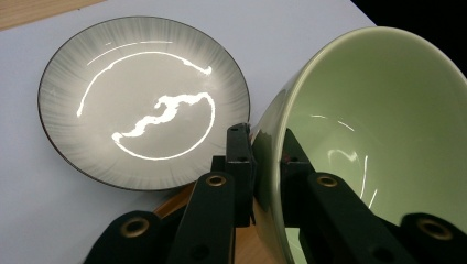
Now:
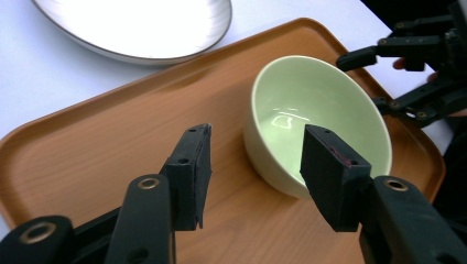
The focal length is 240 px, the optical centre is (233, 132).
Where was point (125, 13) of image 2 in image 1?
[140, 117]
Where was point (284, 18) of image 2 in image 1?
hidden
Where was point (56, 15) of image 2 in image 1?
[75, 144]
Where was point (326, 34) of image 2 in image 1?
hidden
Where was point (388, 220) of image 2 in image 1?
on the gripper
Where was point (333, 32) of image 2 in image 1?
hidden
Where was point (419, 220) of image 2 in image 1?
on the gripper
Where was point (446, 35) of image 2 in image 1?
out of view
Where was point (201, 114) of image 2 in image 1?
hidden
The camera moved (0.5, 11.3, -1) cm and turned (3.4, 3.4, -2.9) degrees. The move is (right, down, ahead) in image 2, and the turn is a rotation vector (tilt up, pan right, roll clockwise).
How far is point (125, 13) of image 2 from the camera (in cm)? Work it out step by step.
In image 1: (140, 117)
Lens distortion: small
With the camera's turn undone = (140, 117) rotated by (-3.4, -3.4, 2.9) degrees = (124, 126)
Shift in y = 126 - 13 = 113 px
Pixels from centre = 126 - 132 = -6 px
Depth = (focal length · move down - pixels from centre · move ahead) / shift = (240 · 11.3 - (-6) · (-1)) / 113 = (2712 - 6) / 113 = 2706 / 113 = 23.9 cm
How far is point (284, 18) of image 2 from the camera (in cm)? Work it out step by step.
In image 1: hidden, so can't triangulate
Estimated depth ≈ 33.4 cm
